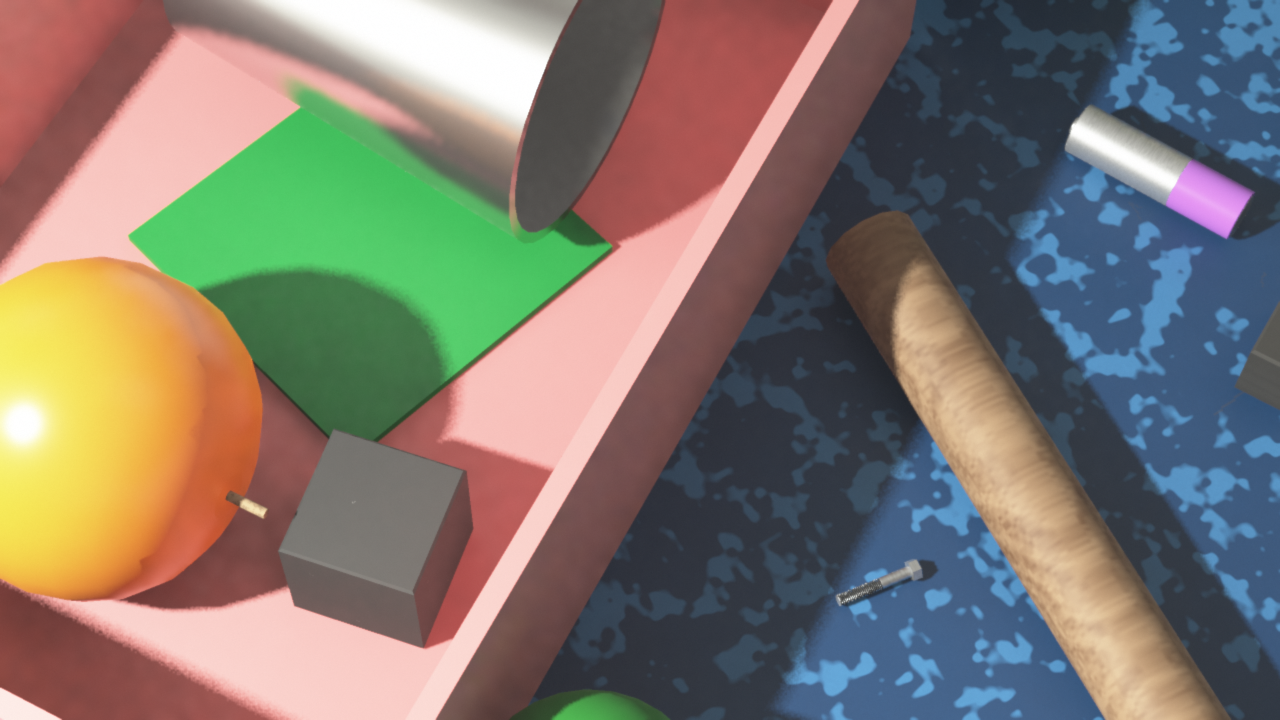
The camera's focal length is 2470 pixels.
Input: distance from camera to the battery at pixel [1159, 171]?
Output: 0.653 m
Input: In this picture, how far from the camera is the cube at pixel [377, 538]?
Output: 0.574 m
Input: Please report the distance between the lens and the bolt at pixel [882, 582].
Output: 0.605 m
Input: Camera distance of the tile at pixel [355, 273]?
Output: 0.644 m
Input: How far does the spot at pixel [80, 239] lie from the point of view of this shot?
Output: 0.651 m
